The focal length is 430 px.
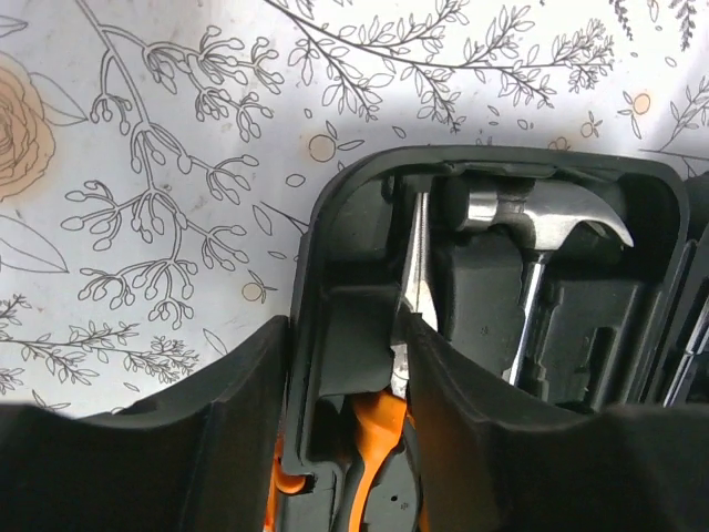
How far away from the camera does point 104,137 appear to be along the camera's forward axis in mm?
123

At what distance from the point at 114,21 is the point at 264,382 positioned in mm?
105

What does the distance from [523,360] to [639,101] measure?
115 mm

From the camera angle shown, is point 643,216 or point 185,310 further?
point 643,216

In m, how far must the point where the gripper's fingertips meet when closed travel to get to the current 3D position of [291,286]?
0.024

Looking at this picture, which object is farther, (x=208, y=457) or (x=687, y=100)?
(x=687, y=100)

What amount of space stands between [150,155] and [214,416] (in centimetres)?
9.0

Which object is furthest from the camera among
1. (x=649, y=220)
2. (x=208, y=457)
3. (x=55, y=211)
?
(x=649, y=220)

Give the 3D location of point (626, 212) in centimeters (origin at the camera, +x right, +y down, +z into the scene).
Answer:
(10.7, -2.4, 17.0)

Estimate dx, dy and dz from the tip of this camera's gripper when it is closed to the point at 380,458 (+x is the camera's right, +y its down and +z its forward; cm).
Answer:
(1.2, 5.1, 1.0)

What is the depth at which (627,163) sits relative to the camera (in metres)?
0.150

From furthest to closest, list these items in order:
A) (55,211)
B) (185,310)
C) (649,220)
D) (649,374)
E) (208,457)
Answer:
1. (649,374)
2. (649,220)
3. (185,310)
4. (55,211)
5. (208,457)

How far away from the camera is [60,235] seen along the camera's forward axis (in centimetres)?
12.8

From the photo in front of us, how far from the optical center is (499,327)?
0.518 ft

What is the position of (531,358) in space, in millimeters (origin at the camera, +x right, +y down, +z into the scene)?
(69, 35, 171)

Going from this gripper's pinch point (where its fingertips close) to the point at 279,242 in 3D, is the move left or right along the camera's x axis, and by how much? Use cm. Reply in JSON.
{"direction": "left", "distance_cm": 2.3}

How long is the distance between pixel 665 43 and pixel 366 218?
0.141 metres

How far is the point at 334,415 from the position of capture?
0.158m

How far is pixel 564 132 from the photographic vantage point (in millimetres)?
167

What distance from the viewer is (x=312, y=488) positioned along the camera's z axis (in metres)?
0.153

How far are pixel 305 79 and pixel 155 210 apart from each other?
6.2 centimetres

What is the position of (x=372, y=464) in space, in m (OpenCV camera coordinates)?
(0.006, 0.072, 0.159)

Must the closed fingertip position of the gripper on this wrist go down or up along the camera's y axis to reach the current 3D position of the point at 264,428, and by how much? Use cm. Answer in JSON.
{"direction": "down", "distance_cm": 2.1}

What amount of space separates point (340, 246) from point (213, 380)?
68 mm

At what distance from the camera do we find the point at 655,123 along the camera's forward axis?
17.9cm

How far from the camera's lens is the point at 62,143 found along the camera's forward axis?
0.121 meters
